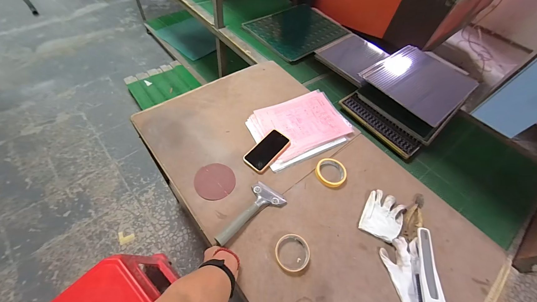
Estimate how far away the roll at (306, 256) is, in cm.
57.2
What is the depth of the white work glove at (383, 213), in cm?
65.7
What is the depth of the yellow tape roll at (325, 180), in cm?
71.6
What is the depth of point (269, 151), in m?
0.731
